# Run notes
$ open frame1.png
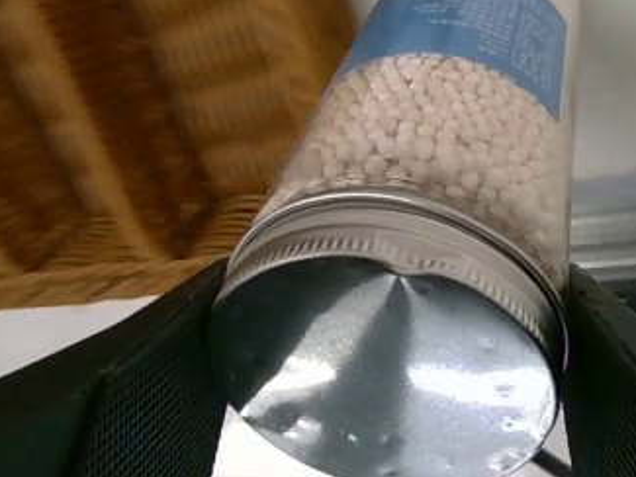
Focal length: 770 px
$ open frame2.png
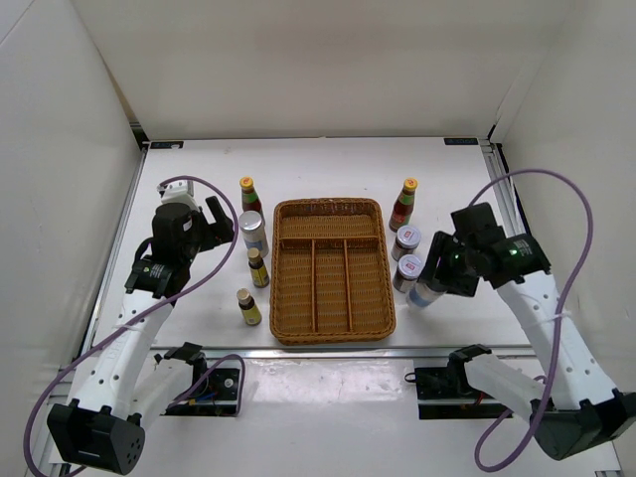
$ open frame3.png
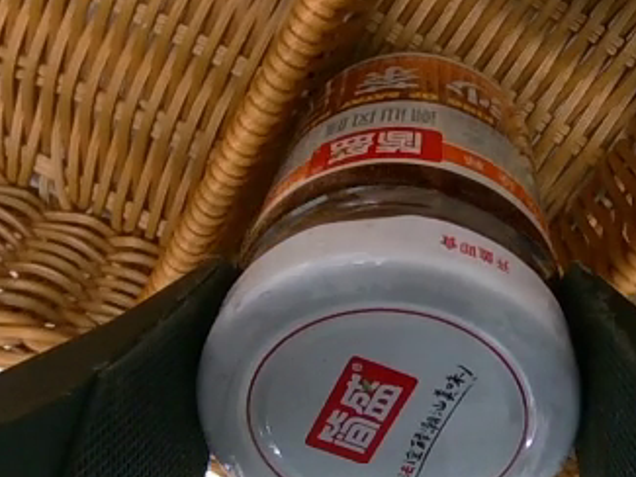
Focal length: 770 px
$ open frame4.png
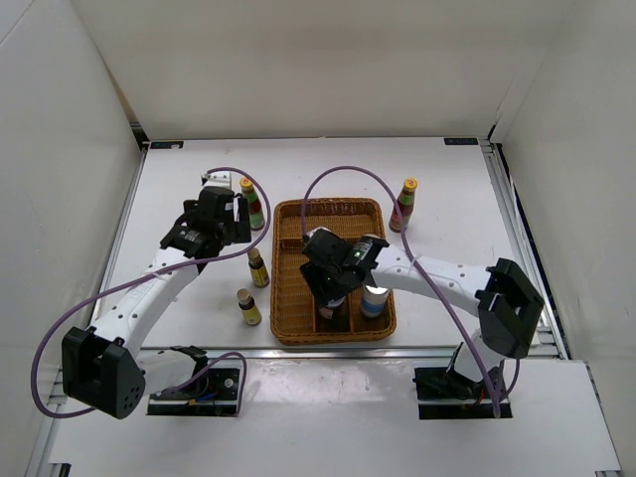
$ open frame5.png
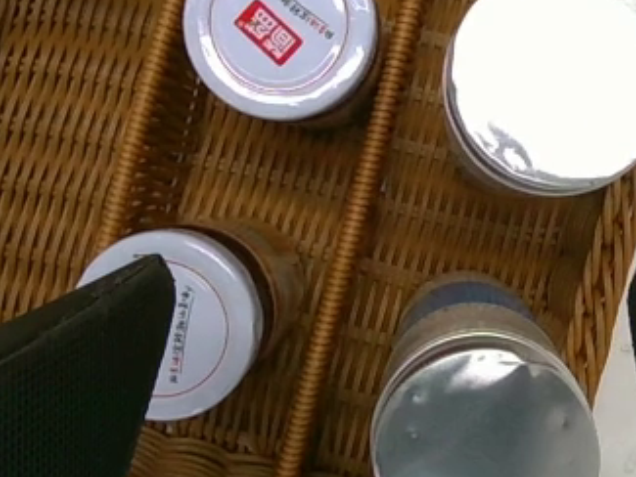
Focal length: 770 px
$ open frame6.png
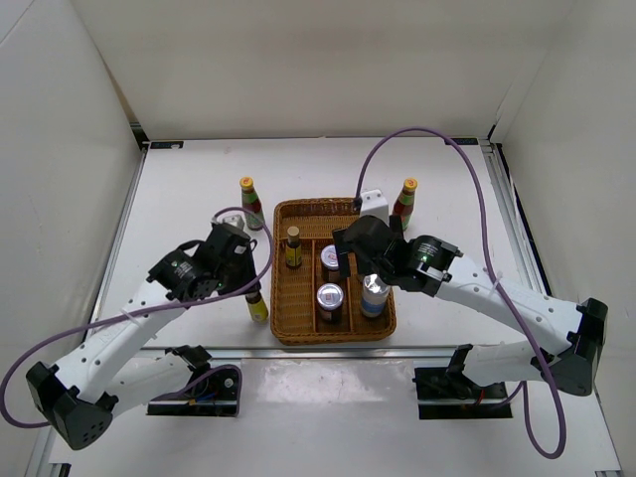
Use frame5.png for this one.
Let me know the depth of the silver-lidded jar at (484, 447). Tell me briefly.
The camera is 18.7 centimetres from the silver-lidded jar at (484, 447).
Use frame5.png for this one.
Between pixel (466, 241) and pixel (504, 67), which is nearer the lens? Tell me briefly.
pixel (504, 67)
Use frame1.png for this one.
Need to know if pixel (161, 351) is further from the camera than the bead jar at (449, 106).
nope
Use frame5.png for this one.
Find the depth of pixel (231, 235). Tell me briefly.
Depth: 28.2 centimetres.
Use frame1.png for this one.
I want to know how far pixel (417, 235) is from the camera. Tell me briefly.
Roughly 11.0 centimetres.
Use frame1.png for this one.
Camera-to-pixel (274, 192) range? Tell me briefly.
Roughly 13.4 centimetres.
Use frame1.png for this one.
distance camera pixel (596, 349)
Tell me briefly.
Pixel (596, 349) sits about 10.8 centimetres away.
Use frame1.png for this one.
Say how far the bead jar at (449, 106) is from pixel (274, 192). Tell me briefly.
Close to 3.5 centimetres.
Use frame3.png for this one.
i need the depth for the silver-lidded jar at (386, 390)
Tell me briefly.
Looks like 11.4 centimetres.
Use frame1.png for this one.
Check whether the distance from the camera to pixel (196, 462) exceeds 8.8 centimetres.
yep
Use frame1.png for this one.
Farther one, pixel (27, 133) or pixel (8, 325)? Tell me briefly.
Pixel (8, 325).
